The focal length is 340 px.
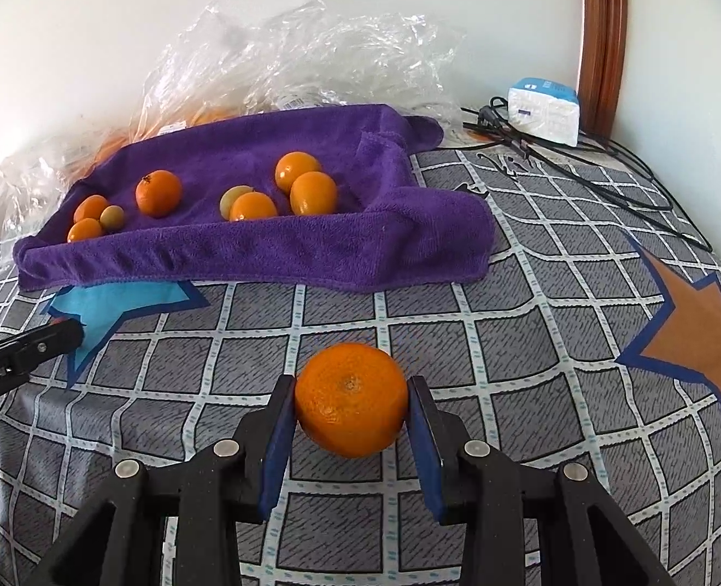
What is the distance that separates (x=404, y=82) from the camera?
360 mm

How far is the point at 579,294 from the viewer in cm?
16.1

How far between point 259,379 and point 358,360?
0.061m

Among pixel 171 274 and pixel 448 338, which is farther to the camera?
pixel 171 274

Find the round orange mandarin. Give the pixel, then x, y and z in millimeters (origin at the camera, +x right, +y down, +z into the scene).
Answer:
(352, 400), at (-2, 33, 99)

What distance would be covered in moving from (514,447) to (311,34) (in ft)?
1.542

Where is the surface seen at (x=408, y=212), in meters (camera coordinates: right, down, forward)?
(0.024, -0.040, 0.164)

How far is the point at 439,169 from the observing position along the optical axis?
0.858 ft

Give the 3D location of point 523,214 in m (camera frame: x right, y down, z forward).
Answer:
(0.118, -0.057, 0.218)

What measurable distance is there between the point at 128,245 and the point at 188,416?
121 millimetres

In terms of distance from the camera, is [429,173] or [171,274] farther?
[429,173]

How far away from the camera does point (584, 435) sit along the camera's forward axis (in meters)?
0.105

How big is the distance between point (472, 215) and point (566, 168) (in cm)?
21.1

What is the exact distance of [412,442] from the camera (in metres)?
0.095

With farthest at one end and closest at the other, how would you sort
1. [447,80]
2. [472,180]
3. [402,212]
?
1. [447,80]
2. [472,180]
3. [402,212]

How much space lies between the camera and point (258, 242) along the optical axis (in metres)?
0.175

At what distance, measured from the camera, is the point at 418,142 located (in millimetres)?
292

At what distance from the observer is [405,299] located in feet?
0.567

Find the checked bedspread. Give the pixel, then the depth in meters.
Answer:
[455, 343], 0.152 meters
